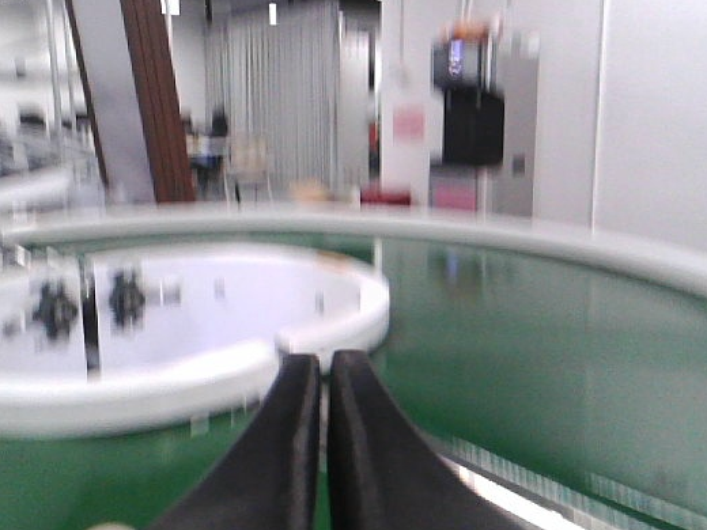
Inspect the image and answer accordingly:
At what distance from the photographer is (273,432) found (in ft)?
0.325

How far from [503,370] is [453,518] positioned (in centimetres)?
69.7

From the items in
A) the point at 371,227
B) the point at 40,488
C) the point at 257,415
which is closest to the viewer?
the point at 257,415

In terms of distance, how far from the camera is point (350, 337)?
76.0 cm

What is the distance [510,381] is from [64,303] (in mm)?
682

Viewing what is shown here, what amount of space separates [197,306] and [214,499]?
3.641 feet

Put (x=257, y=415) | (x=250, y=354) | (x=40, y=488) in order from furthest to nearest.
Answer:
(x=250, y=354), (x=40, y=488), (x=257, y=415)

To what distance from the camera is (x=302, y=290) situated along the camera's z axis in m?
1.106

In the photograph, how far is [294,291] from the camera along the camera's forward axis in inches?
43.98

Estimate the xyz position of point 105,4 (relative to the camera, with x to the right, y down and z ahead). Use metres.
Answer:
(-0.760, -0.800, 2.013)

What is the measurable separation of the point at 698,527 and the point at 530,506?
11.0 cm

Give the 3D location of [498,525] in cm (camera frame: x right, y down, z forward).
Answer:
(1.6, 2.9, 7.7)

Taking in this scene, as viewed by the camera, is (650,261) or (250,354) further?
(650,261)

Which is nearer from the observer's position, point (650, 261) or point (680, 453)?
point (680, 453)

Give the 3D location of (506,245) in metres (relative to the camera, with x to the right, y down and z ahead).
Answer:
(0.324, -0.042, 1.447)

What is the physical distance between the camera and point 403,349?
0.813 metres

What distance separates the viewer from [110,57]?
2092mm

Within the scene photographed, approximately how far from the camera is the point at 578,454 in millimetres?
578

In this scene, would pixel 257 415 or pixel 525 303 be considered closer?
pixel 257 415

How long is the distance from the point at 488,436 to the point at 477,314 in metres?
0.362

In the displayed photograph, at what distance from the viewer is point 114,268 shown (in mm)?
1102

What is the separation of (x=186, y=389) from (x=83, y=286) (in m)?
0.525

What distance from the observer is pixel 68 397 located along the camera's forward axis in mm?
593
